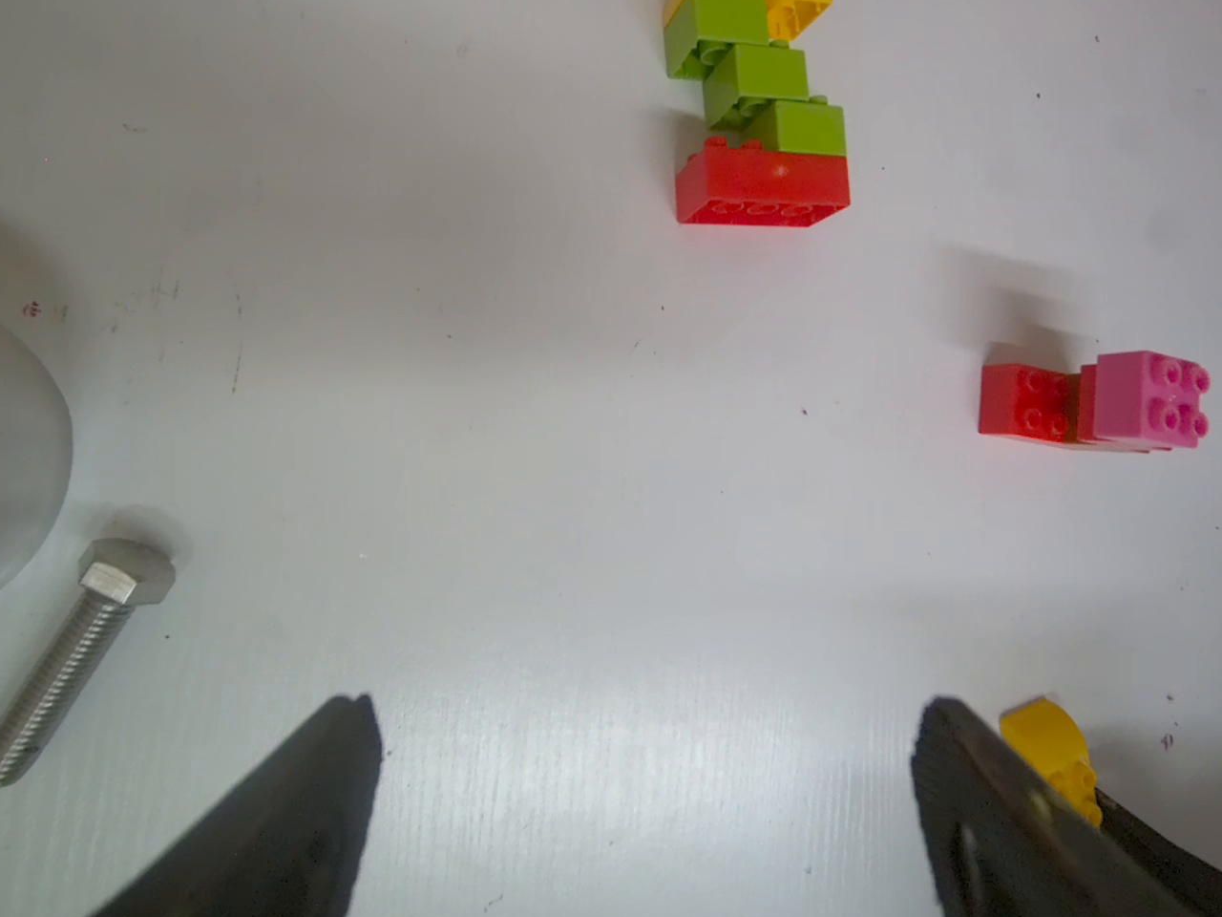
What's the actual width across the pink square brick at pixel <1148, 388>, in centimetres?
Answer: 4.4 centimetres.
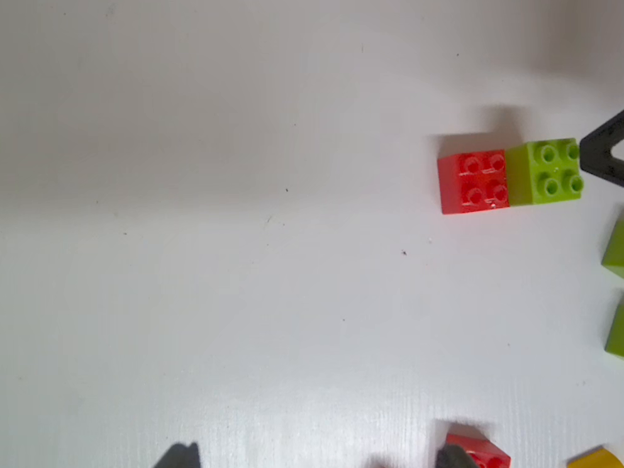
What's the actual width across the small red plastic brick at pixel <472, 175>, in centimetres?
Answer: 3.9 centimetres.
